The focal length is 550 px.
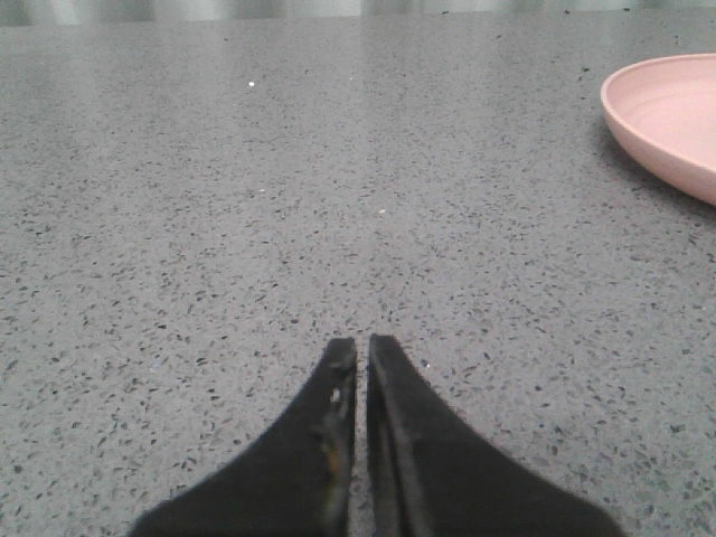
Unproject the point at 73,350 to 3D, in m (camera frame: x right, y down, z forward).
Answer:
(-0.096, 0.035, 0.186)

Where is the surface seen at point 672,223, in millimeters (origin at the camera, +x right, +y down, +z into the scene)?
(136, -10, 242)

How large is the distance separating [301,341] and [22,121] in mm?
285

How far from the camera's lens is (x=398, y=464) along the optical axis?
67 mm

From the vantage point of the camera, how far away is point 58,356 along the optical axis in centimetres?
18.4

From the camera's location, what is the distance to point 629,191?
0.869 feet

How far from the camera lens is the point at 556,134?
32.2 cm

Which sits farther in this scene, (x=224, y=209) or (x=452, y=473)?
(x=224, y=209)

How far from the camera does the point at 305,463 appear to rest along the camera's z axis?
66 mm

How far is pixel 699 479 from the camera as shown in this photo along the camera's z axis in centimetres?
14.3

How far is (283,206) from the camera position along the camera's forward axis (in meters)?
0.263

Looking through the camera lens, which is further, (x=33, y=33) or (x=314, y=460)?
(x=33, y=33)

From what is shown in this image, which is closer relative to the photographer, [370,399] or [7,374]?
[370,399]

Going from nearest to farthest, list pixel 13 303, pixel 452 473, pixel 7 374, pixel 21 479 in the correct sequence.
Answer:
pixel 452 473 < pixel 21 479 < pixel 7 374 < pixel 13 303

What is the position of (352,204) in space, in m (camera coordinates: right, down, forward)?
(-0.003, -0.020, 0.263)

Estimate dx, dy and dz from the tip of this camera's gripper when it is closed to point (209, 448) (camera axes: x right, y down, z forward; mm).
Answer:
(-41, 23, 38)

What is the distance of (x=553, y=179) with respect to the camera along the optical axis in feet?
0.910

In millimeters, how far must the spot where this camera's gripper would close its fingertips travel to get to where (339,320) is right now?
80

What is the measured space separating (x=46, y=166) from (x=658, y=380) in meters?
0.306

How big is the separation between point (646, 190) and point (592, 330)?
0.111 m

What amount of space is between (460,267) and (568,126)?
161mm

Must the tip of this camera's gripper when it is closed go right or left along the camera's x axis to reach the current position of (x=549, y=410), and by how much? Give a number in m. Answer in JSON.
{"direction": "right", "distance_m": 0.056}

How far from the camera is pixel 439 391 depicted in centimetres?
16.9

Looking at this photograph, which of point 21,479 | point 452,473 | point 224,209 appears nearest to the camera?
point 452,473

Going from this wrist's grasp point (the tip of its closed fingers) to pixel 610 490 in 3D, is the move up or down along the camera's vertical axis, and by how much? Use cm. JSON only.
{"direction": "down", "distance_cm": 2.9}

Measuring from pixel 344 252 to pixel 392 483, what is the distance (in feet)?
0.533

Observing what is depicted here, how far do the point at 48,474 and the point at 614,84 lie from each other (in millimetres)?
327
